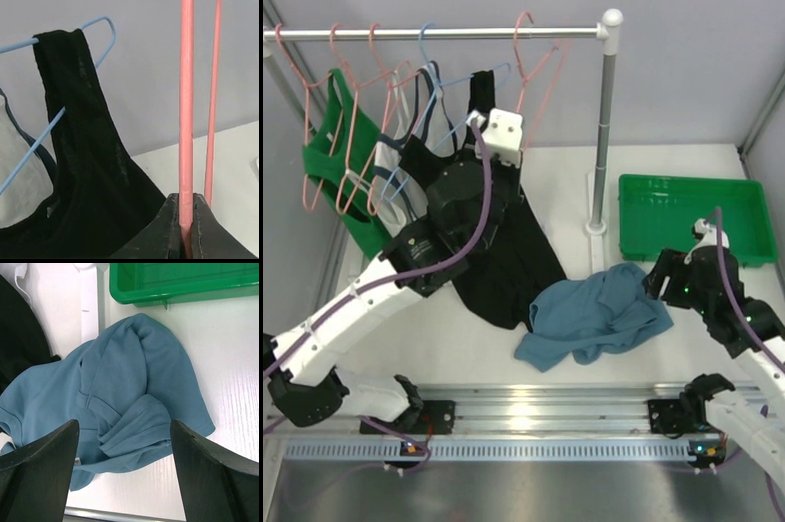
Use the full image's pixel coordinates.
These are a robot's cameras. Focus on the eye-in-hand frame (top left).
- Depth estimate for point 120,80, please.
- 647 mm
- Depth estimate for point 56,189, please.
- 336 mm
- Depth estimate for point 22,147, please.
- 433 mm
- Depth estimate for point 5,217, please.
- 398 mm
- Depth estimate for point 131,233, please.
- 394 mm
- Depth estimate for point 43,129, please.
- 696 mm
